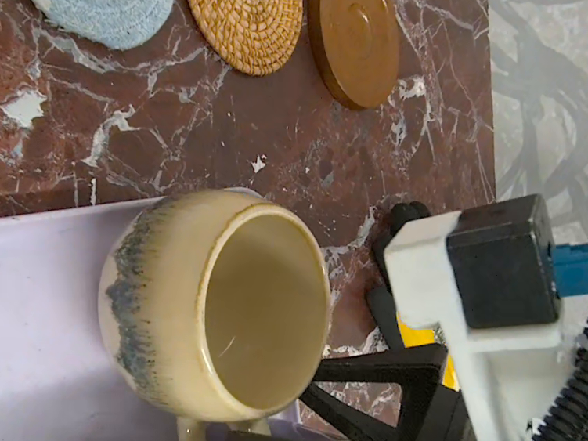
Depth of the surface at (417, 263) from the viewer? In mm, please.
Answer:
177mm or so.
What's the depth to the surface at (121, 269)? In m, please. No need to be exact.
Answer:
Around 0.22m.
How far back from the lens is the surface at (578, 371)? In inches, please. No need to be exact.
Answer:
7in or so.
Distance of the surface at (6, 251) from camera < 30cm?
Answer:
Yes
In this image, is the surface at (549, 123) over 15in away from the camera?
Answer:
Yes
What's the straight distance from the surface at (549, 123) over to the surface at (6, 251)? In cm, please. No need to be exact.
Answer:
Roughly 66cm.
